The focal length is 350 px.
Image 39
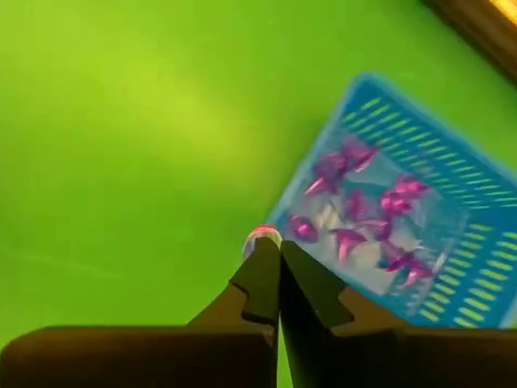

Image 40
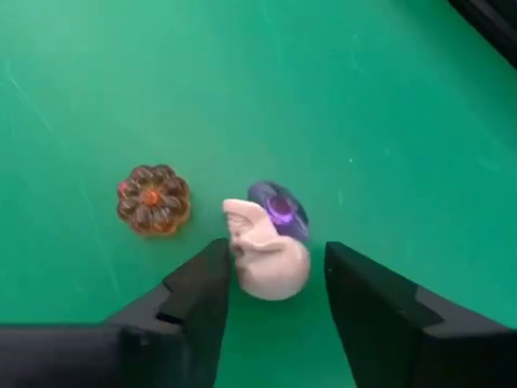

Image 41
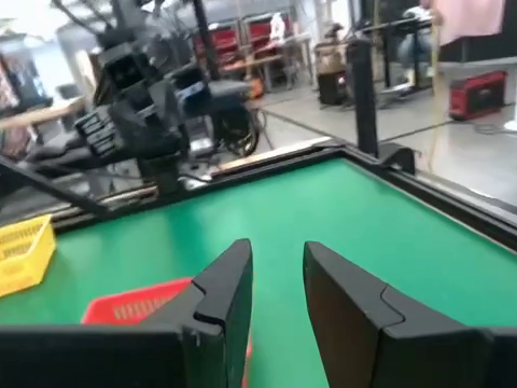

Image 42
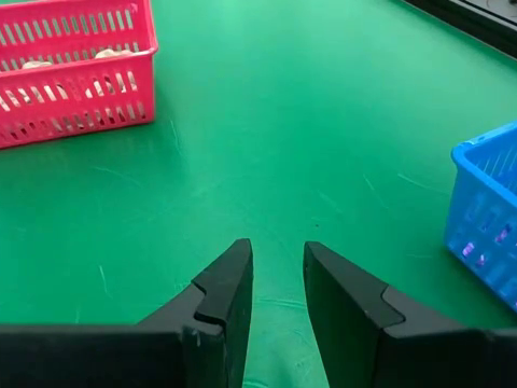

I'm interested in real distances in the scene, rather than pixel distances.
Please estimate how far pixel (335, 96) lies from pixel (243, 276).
0.260 meters
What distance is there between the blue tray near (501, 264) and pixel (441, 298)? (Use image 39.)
0.042 meters
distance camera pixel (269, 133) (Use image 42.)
0.273 meters
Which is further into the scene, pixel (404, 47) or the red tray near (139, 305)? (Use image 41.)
Pixel (404, 47)
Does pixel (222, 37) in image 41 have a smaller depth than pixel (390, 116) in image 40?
No
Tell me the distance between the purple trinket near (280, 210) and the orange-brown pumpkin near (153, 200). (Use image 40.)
0.040 meters
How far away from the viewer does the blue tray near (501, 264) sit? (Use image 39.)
0.213 meters
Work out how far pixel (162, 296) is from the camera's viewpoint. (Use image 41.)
0.347 meters
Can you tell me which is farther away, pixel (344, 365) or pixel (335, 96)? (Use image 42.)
Pixel (335, 96)
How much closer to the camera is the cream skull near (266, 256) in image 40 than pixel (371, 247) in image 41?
0.330 meters
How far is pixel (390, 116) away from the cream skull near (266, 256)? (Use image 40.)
0.068 meters
